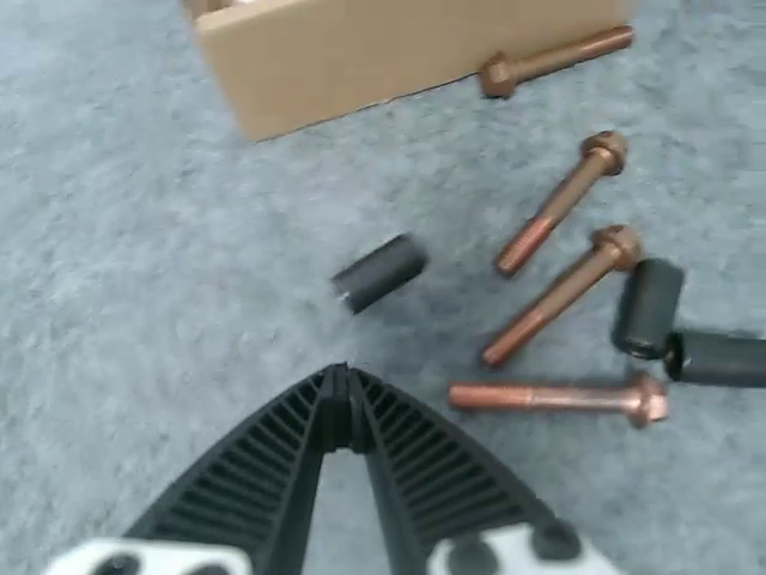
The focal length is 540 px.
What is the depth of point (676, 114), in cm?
24.1
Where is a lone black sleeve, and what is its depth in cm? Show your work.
Pixel: (380, 271)
Opposite edges: (370, 253), (393, 290)
Apparent size = sqrt((393 - 370)**2 + (290 - 253)**2) = 44 px
Actual size ~ 1.7 cm
Distance from the camera = focal length * actual size / apparent size = 540 * 1.7 / 44 = 20.9 cm
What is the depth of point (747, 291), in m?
0.21
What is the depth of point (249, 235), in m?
0.24
